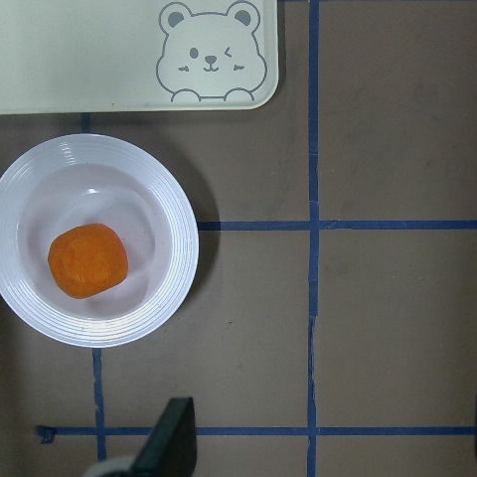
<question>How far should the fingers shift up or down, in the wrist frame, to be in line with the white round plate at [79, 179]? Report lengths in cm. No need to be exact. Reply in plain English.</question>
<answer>Looks like 9 centimeters up.</answer>
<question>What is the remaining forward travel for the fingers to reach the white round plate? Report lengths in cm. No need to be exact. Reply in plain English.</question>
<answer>Approx. 33 centimeters.</answer>
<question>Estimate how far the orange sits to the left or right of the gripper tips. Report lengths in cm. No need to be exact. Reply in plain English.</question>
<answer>Close to 21 centimeters to the left.</answer>
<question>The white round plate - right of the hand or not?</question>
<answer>nope</answer>
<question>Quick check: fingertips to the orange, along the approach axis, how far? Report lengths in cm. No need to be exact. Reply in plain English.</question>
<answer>Still 28 centimeters.</answer>
